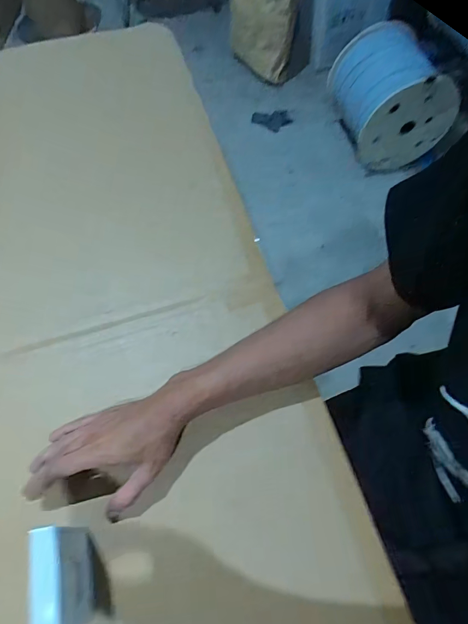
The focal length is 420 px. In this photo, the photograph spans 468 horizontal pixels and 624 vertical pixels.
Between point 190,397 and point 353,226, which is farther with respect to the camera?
point 353,226

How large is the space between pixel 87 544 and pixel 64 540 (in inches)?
0.86

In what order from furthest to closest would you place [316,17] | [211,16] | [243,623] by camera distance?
[211,16], [316,17], [243,623]

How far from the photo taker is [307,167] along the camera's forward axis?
160.3cm

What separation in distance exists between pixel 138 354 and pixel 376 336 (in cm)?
28.2

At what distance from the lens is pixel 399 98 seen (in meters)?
1.365

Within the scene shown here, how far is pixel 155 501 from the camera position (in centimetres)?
42.1

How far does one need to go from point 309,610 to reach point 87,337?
1.252 ft

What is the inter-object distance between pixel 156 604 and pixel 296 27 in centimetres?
212.1

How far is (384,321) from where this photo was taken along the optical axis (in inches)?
16.83

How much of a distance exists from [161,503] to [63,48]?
81.3 cm

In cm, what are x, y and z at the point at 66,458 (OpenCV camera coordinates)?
(-16.5, 14.5, 40.3)

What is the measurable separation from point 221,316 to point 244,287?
1.87 inches

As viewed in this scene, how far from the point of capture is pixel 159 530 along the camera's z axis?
1.346 ft

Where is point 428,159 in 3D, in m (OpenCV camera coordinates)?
(0.740, -0.578, 1.626)

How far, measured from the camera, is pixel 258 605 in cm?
38.3

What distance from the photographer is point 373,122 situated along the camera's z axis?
141.2cm

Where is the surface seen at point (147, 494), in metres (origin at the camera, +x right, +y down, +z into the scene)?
(-0.089, 0.189, 0.423)

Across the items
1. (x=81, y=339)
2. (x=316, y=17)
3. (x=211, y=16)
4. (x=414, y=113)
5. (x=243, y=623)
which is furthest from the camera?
(x=211, y=16)

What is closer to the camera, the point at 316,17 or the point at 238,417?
the point at 238,417

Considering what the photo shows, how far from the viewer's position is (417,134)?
153.3cm

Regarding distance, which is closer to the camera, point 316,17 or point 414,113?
point 414,113

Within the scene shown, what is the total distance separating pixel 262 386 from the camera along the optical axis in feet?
1.457
